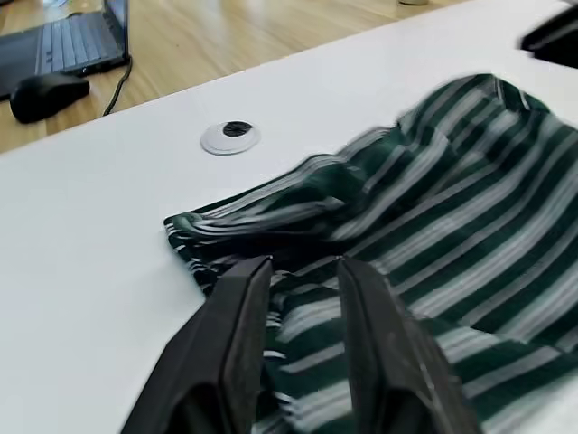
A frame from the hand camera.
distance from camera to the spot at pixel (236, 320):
6.3 centimetres
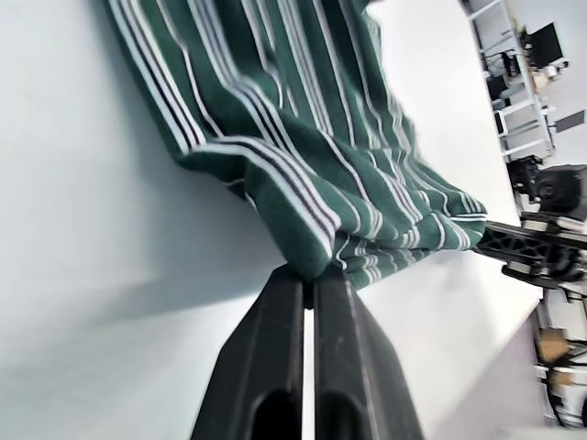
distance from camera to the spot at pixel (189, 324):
10.8 centimetres
